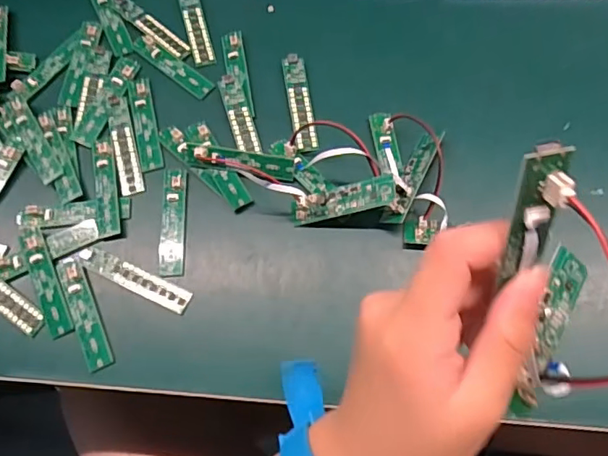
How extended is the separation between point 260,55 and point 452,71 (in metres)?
0.160

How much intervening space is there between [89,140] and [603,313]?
0.406 metres

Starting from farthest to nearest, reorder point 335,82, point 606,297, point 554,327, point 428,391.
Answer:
1. point 335,82
2. point 606,297
3. point 554,327
4. point 428,391

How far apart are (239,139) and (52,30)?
0.670 feet

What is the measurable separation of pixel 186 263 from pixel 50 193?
0.123 metres

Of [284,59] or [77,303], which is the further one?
[284,59]

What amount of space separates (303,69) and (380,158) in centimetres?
10.2

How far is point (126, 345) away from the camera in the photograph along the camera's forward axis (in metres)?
0.377

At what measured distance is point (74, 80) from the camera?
1.471 ft

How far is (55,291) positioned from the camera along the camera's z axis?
0.390 meters

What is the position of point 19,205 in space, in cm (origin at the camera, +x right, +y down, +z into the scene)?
(-21.7, -1.7, 41.8)

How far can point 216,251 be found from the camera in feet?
1.291

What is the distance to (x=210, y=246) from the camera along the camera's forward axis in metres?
0.396

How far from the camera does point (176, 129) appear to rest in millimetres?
425

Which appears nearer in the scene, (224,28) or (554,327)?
(554,327)

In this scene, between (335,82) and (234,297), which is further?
(335,82)

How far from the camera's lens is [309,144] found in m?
0.411

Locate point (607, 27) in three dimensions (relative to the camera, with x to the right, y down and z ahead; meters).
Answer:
(0.249, -0.165, 0.414)

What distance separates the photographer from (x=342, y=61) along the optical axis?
43.6cm

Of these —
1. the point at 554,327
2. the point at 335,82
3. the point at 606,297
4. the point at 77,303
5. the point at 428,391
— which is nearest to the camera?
the point at 428,391

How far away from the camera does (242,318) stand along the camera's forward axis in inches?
14.81

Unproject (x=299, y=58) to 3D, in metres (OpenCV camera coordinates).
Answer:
(-0.004, -0.140, 0.433)

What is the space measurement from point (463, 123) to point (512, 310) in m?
0.254
